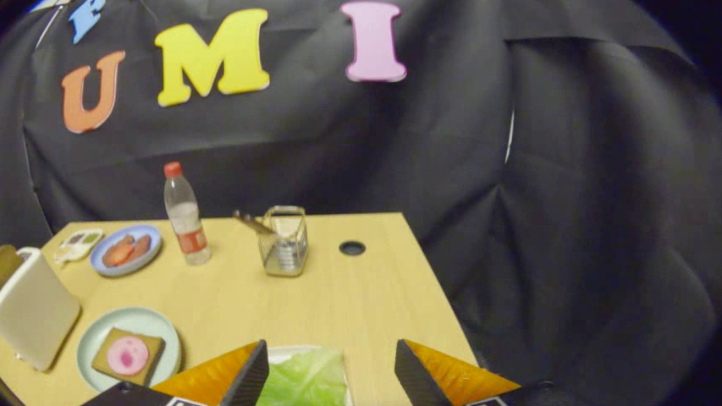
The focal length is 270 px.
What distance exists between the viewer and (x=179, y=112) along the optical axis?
2.073ft

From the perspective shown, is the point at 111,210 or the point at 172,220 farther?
the point at 111,210

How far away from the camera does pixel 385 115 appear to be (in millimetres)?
714

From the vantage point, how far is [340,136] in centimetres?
73.0

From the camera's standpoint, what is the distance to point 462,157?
0.763 meters

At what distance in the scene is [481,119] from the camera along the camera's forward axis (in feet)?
2.323

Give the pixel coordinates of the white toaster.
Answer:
[32, 309]

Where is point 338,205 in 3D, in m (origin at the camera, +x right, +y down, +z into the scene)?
(-0.066, 0.010, 0.825)

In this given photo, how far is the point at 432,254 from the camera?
89.5 cm

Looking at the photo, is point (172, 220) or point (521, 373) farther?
point (521, 373)

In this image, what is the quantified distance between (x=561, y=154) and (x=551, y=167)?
0.054 m

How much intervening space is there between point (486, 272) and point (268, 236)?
2.412 ft

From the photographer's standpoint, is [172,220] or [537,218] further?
[537,218]

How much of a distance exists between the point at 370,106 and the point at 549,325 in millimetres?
840

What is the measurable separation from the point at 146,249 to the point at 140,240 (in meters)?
0.053

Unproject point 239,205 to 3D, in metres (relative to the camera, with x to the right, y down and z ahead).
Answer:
(-0.370, 0.006, 0.775)

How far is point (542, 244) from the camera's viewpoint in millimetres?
601

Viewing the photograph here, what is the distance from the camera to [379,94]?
68.5cm
